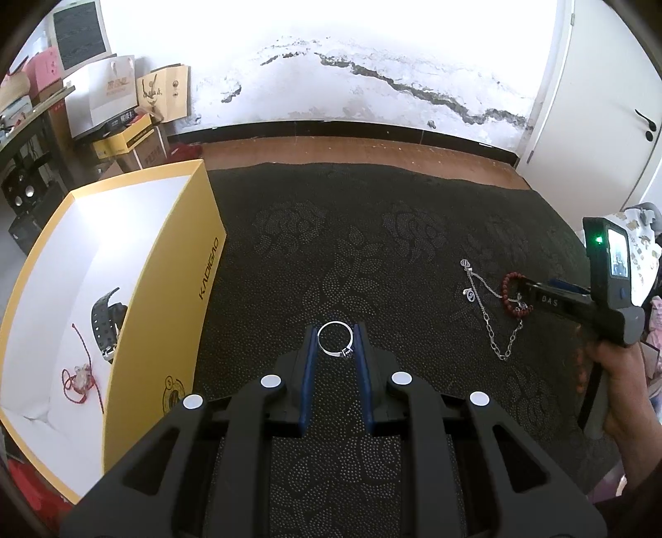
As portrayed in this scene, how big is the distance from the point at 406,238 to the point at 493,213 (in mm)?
193

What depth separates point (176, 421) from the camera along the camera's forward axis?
54 millimetres

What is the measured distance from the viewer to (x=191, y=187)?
0.614ft

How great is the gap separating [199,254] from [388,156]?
4.375ft

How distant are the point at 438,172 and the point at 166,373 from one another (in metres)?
1.450

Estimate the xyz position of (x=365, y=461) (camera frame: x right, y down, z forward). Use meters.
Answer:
(0.027, 0.155, 0.159)

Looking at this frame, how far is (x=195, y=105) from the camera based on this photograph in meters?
1.152

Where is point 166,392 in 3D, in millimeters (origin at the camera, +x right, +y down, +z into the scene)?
(-120, 90, 139)

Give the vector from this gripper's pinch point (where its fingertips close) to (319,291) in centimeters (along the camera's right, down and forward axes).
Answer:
(-1.2, -1.1, 12.4)

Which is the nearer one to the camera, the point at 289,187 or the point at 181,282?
the point at 181,282

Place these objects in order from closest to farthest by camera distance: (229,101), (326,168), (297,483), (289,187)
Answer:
1. (297,483)
2. (289,187)
3. (326,168)
4. (229,101)

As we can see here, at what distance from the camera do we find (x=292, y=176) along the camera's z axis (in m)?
0.374

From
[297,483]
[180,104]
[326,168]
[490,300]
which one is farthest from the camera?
[180,104]

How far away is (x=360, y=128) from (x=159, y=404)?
1.589 metres

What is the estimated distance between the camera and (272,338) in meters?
0.222

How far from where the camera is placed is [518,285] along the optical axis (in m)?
0.267

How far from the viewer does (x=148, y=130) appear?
35.74 inches

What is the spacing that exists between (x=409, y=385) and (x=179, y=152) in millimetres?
1549

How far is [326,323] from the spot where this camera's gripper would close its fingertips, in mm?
104

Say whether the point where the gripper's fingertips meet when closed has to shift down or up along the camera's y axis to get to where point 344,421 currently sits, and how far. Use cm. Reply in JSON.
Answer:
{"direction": "down", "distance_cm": 9.0}

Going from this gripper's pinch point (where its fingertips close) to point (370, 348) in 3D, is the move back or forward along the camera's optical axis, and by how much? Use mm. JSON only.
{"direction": "back", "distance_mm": 32}

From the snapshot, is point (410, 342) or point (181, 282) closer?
point (181, 282)

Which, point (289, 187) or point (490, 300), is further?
point (289, 187)

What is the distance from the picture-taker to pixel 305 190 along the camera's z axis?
352 millimetres

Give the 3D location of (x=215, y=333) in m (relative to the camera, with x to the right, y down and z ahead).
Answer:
(-0.111, 0.062, 0.219)

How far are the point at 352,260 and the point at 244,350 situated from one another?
0.148 metres

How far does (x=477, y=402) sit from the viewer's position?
6.2 cm
